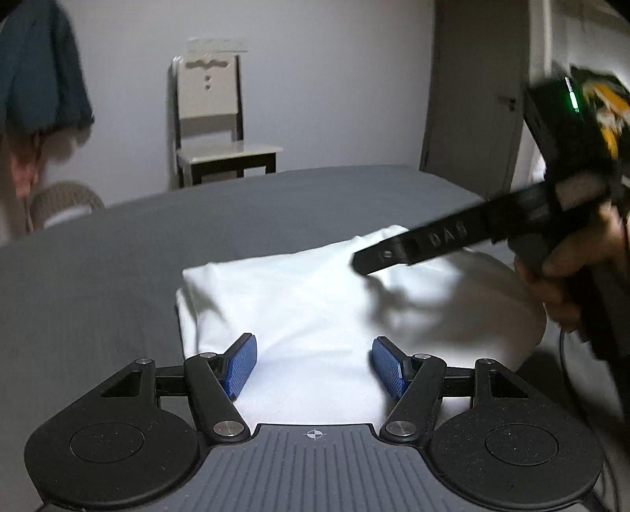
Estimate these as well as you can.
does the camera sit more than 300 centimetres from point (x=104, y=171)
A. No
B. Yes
A
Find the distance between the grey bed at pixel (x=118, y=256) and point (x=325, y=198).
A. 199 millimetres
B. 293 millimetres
B
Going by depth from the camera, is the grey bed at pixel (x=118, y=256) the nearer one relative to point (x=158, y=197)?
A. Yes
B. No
A
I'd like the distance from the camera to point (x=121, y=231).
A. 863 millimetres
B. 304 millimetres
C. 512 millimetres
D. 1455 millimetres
B
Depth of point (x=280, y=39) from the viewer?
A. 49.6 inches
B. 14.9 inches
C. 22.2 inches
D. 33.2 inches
A
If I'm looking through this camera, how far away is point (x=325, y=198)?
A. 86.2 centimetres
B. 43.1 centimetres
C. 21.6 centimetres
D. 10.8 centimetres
B
